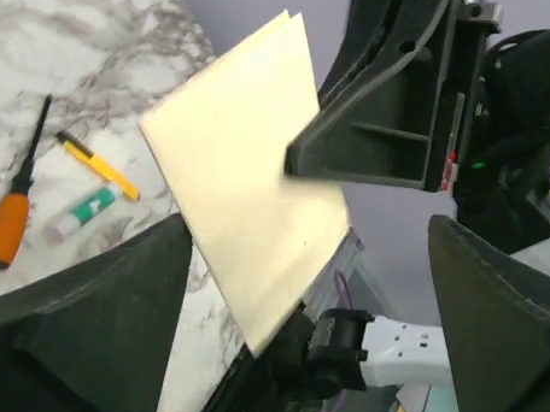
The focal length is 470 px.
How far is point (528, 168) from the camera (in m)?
0.315
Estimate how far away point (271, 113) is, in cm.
16.1
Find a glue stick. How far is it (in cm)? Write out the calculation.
Position in the image: (70, 219)
Opposite edges: (46, 237), (117, 186)
Size in pixels = √((117 − 46)² + (237 − 186)²) = 87 px
Physical size ≈ 8.3 cm
Depth = focal length × physical size / size in pixels = 470 × 8.3 / 87 = 44.8 cm
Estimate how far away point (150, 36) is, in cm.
63.1
